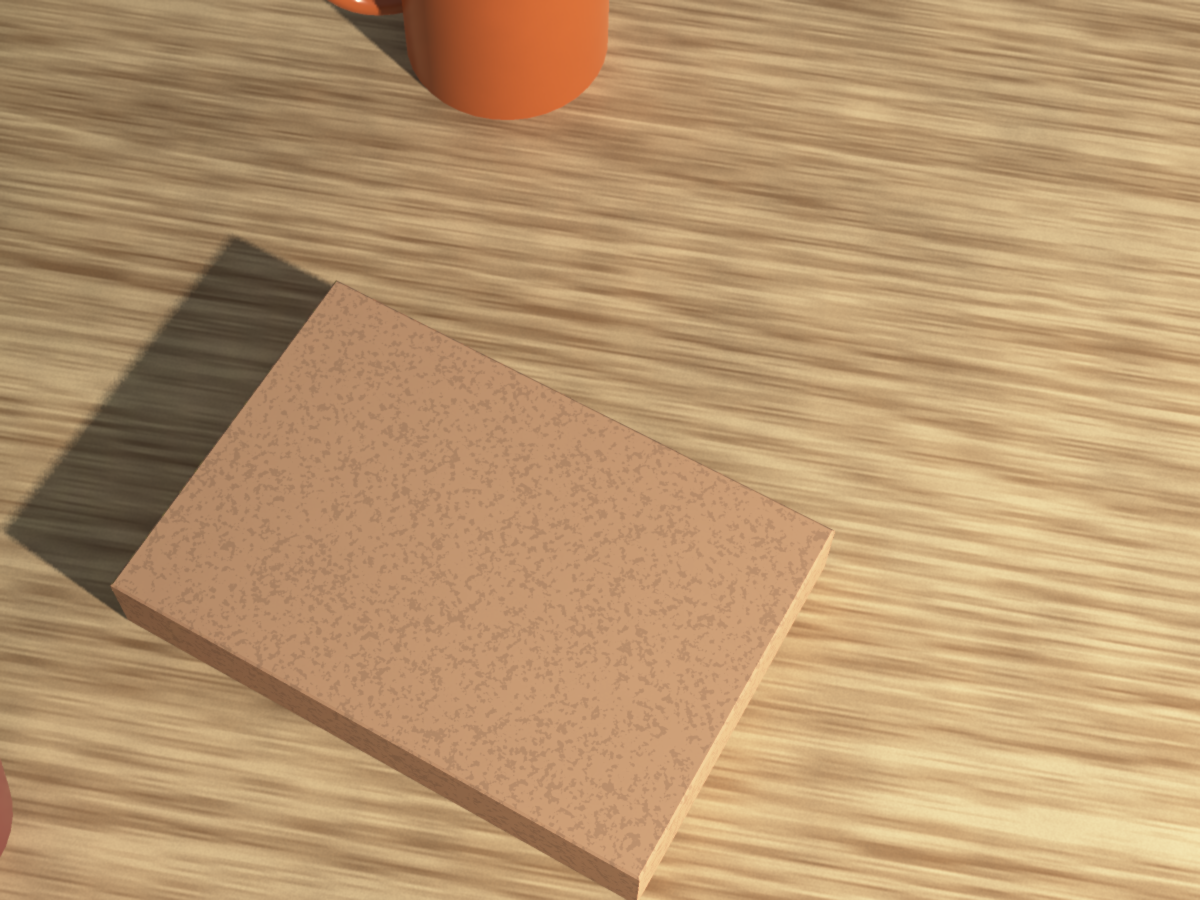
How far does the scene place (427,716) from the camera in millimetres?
605

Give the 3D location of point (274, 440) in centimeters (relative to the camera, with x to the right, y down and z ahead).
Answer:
(-10.8, -0.3, 64.9)

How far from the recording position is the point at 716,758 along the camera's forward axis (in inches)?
24.70

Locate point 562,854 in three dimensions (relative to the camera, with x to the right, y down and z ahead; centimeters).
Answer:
(-1.2, 12.6, 60.6)

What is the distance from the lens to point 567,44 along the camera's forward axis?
2.363ft

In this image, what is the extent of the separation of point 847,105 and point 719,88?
0.050 m

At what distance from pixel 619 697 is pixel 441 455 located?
0.103 meters

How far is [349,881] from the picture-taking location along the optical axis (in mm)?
612

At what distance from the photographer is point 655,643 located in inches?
24.33

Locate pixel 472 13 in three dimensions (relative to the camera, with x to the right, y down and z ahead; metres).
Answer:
(-0.045, -0.156, 0.694)

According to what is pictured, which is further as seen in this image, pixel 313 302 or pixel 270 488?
pixel 313 302

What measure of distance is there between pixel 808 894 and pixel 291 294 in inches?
11.12

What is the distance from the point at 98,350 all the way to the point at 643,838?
26.9cm

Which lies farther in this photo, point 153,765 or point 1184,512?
point 1184,512

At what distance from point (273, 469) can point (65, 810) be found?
0.417 feet

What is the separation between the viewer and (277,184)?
28.84 inches

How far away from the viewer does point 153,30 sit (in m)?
0.765

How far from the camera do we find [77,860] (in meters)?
0.614

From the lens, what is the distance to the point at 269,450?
64.7 centimetres

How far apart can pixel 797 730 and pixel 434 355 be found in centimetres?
17.5

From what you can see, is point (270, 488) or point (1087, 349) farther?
point (1087, 349)
